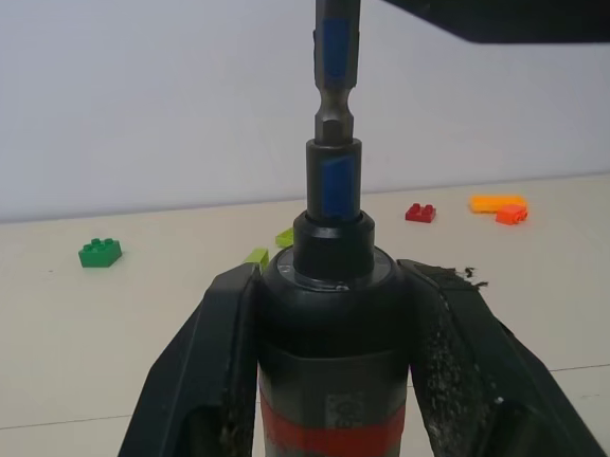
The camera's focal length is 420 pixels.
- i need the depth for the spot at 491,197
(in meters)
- Maybe 0.564m.
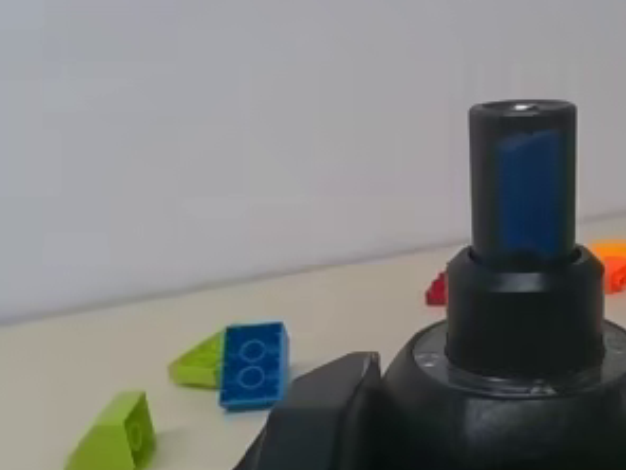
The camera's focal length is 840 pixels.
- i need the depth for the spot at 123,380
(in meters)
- Maybe 0.520m.
